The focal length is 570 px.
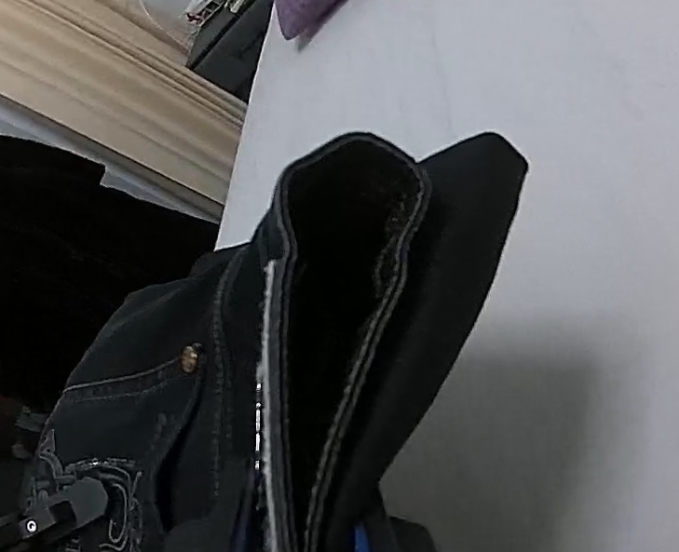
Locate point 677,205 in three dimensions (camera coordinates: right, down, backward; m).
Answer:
(0.169, -0.038, -0.251)

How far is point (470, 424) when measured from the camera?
291mm

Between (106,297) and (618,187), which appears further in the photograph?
(106,297)

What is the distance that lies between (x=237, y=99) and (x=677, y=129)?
1.753 metres

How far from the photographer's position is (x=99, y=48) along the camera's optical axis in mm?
1595

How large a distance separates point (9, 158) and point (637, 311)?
1236mm

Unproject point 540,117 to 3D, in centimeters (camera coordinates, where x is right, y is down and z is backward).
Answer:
(13.2, -10.5, -35.3)

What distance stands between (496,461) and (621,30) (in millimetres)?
284

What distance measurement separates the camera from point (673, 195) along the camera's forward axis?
0.836 feet

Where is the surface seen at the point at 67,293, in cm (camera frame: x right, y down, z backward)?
(-54.0, 2.9, -106.0)

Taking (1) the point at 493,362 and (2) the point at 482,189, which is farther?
(1) the point at 493,362

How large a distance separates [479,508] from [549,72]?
0.939 feet

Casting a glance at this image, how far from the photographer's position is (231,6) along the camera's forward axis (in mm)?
1663

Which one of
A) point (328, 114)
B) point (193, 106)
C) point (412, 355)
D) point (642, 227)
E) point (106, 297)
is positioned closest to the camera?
point (412, 355)

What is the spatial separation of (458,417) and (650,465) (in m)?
0.114

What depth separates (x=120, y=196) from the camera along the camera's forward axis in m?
1.254

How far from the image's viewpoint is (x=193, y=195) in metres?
1.656

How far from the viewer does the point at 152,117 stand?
1.673m

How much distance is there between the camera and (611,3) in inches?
13.52

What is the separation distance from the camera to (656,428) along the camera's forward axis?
21.4 centimetres

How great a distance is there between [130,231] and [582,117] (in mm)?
1097

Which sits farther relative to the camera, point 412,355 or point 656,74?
point 656,74

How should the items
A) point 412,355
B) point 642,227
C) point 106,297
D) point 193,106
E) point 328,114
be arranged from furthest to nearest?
1. point 193,106
2. point 106,297
3. point 328,114
4. point 642,227
5. point 412,355
